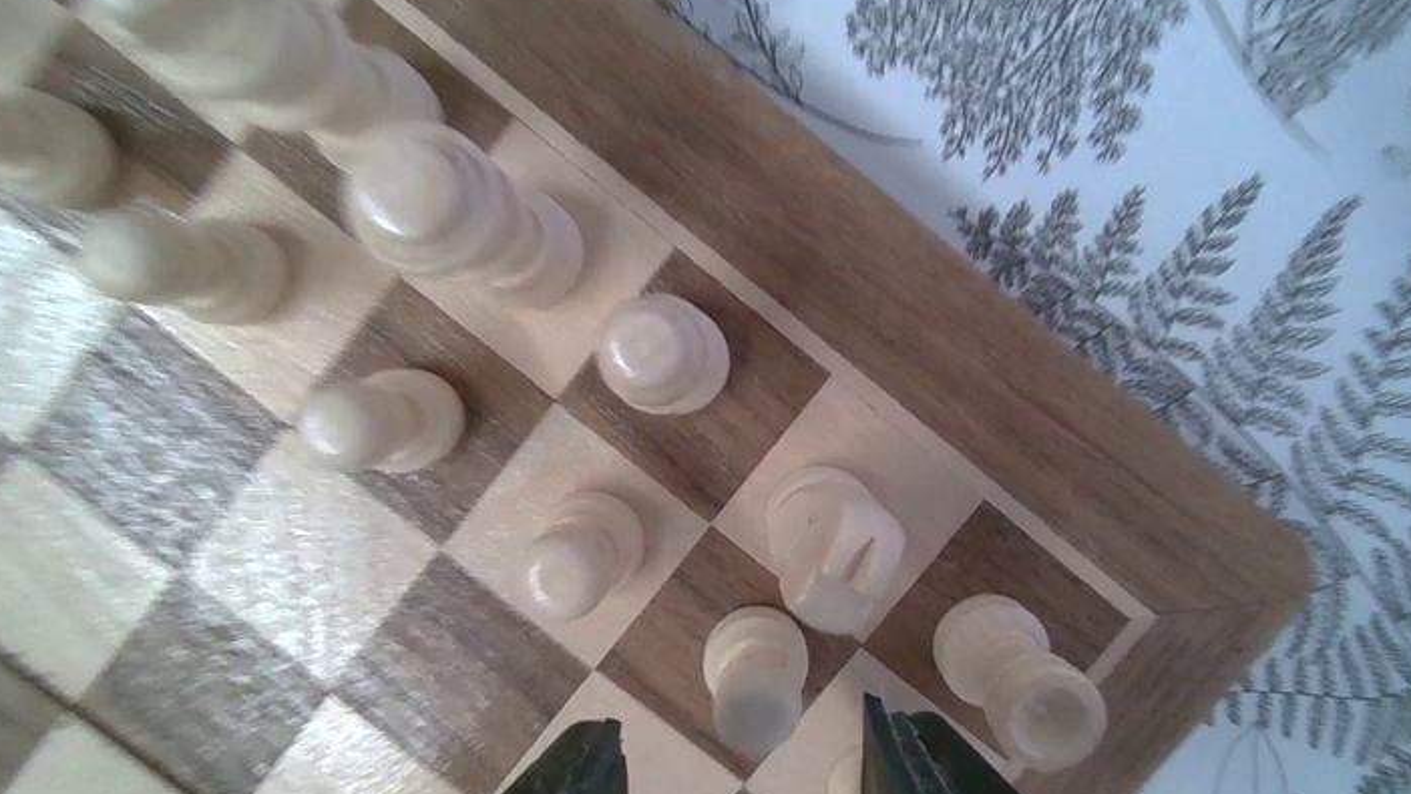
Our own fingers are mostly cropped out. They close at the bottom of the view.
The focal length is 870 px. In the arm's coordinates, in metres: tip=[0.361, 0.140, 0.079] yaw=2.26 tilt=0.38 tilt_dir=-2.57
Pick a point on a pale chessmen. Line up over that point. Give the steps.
Pale chessmen: pixel (23, 139)
Going straight down, the gripper lands at: (759, 723)
Offset right in the image ≈ -0.098 m
Offset up in the image ≈ 0.077 m
Image right, in the arm's axes = (cos(yaw), sin(yaw)) = (cos(2.26), sin(2.26)) = (-0.636, 0.772)
Image up, in the arm's axes = (-sin(yaw), cos(yaw)) = (-0.772, -0.636)
Move = offset right × image right + offset up × image up = -0.098 × (-0.636, 0.772) + 0.077 × (-0.772, -0.636) = (0.003, -0.125) m
New position = tip + move = (0.361, 0.140) + (0.003, -0.125) = (0.364, 0.015) m
Distance to move = √(0.003² + (-0.125)²) = 0.125 m
Already lined up (within 0.02 m)? 0.125 ≥ 0.02, so no
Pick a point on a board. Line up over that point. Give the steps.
Board: pixel (230, 684)
Going straight down, the gripper lands at: (759, 723)
Offset right in the image ≈ -0.085 m
Offset up in the image ≈ -0.004 m
Image right, in the arm's axes = (cos(yaw), sin(yaw)) = (cos(2.26), sin(2.26)) = (-0.636, 0.772)
Image up, in the arm's axes = (-sin(yaw), cos(yaw)) = (-0.772, -0.636)
Move = offset right × image right + offset up × image up = -0.085 × (-0.636, 0.772) + (-0.004) × (-0.772, -0.636) = (0.057, -0.063) m
New position = tip + move = (0.361, 0.140) + (0.057, -0.063) = (0.418, 0.077) m
Distance to move = √(0.057² + (-0.063)²) = 0.085 m
Already lined up (within 0.02 m)? 0.085 ≥ 0.02, so no
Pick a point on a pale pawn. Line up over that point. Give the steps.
Pale pawn: pixel (376, 423)
Going straight down, the gripper lands at: (759, 723)
Offset right in the image ≈ -0.048 m
Offset up in the image ≈ 0.039 m
Image right, in the arm's axes = (cos(yaw), sin(yaw)) = (cos(2.26), sin(2.26)) = (-0.636, 0.772)
Image up, in the arm's axes = (-sin(yaw), cos(yaw)) = (-0.772, -0.636)
Move = offset right × image right + offset up × image up = -0.048 × (-0.636, 0.772) + 0.039 × (-0.772, -0.636) = (0.000, -0.062) m
New position = tip + move = (0.361, 0.140) + (0.000, -0.062) = (0.361, 0.078) m
Distance to move = √(0.000² + (-0.062)²) = 0.062 m
Already lined up (within 0.02 m)? 0.062 ≥ 0.02, so no
